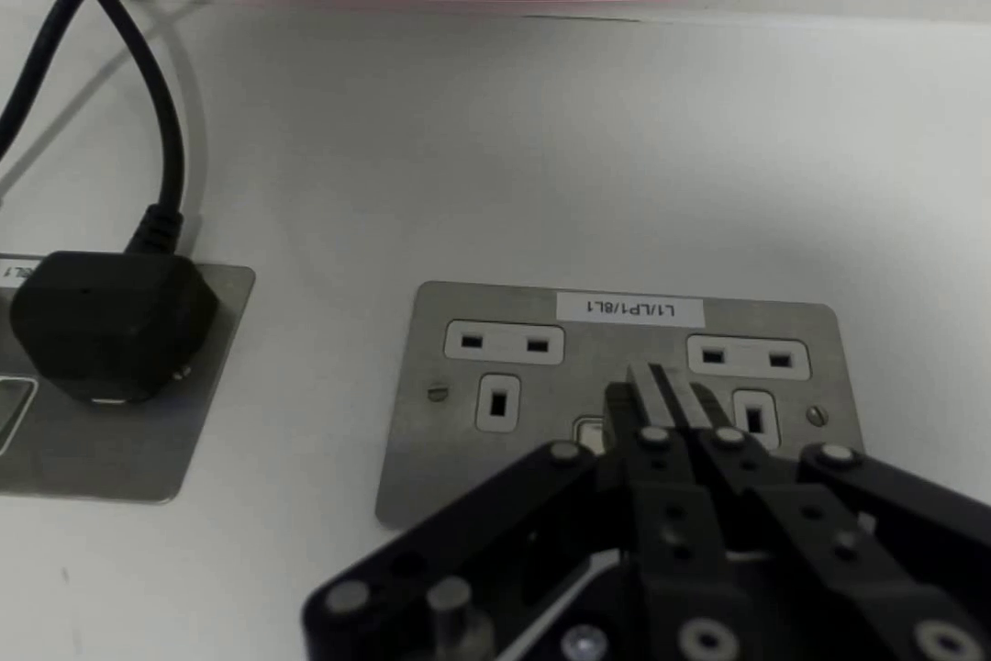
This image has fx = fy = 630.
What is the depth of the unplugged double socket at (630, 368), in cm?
21.1
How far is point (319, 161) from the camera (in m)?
0.255
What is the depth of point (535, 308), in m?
0.219
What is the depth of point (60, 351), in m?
0.186
